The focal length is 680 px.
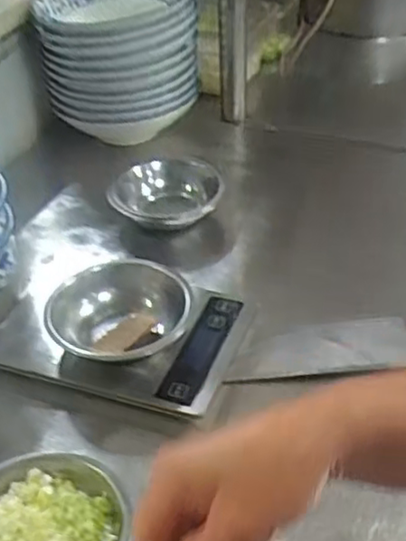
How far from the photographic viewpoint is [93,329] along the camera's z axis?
62.0 centimetres

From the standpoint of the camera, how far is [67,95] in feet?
3.041

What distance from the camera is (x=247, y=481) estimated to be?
30.1cm

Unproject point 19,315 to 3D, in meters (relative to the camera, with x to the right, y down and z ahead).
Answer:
(-0.193, 0.048, 0.706)

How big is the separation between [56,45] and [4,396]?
48.3 centimetres

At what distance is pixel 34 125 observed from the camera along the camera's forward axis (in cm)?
94.5

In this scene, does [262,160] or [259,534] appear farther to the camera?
[262,160]

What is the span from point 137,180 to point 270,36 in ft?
1.638

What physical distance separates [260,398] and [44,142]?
1.766 feet

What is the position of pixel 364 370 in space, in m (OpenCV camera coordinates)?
(0.142, 0.089, 0.593)

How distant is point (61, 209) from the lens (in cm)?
85.6

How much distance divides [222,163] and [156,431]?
18.12 inches

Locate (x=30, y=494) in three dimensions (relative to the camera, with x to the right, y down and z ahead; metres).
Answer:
(-0.127, 0.164, 0.476)

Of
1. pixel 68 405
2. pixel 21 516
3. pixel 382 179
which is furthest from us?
pixel 382 179

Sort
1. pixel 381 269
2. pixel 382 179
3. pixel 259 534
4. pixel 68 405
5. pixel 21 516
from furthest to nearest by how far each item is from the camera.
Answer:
pixel 382 179 → pixel 381 269 → pixel 68 405 → pixel 21 516 → pixel 259 534

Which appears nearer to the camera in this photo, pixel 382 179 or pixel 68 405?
pixel 68 405

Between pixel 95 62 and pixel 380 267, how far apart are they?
0.440 meters

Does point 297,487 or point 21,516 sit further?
point 21,516

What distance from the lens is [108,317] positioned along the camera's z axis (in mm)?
634

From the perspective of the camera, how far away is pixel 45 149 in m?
0.966

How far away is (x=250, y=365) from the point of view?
1.990ft

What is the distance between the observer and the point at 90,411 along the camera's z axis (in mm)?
600
